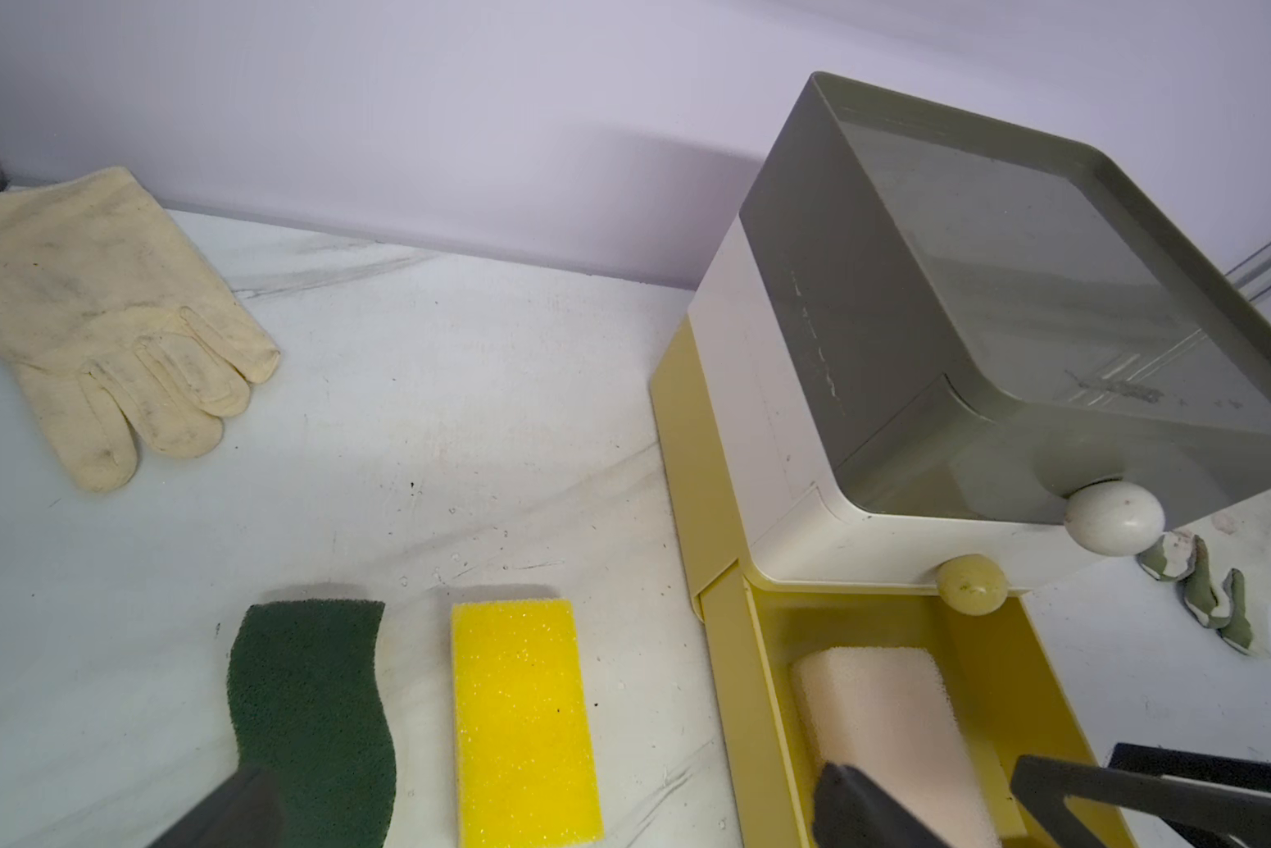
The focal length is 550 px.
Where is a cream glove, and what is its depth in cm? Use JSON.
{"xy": [88, 294], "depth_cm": 36.1}
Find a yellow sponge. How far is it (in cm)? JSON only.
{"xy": [525, 749], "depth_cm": 27.8}
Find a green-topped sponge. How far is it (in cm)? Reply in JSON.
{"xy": [306, 711], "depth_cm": 26.1}
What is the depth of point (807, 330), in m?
0.266
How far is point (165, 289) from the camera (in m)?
0.380
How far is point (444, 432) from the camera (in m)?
0.384
